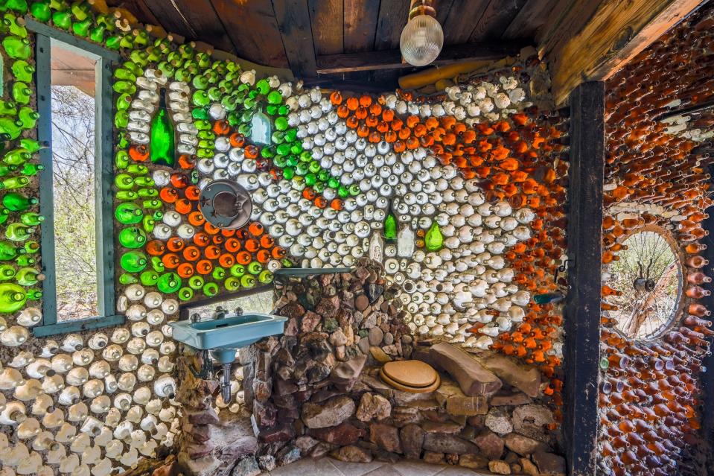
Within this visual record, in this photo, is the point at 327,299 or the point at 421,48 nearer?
the point at 421,48

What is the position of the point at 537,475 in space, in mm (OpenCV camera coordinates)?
(1255, 1648, 2145)

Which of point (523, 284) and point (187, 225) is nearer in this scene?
point (187, 225)

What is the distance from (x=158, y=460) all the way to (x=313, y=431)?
1.00m

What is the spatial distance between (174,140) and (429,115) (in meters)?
1.98

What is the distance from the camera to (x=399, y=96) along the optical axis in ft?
8.71

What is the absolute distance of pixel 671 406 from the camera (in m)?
2.61

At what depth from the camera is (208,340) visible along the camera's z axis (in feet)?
5.52

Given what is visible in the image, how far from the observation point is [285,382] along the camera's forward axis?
2.25 meters

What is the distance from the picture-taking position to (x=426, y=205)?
8.68 ft

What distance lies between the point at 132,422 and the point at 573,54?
145 inches

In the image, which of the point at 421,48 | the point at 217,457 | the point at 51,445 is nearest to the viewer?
the point at 421,48

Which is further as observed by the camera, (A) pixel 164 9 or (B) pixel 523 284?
(B) pixel 523 284

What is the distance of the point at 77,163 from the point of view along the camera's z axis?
1.94 m

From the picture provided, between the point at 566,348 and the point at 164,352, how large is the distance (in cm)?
280

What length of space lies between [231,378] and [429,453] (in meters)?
1.55

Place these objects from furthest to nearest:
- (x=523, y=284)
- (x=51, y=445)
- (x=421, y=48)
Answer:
(x=523, y=284) → (x=51, y=445) → (x=421, y=48)

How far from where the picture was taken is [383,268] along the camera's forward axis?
2707 mm

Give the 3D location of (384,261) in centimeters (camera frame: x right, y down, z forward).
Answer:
(24, 20, 272)

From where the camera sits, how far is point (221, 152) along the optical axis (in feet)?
7.49

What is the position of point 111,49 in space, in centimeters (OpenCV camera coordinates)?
(-150, -115, 189)

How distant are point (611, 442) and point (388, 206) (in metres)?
2.59

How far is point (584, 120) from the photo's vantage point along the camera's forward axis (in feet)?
6.82
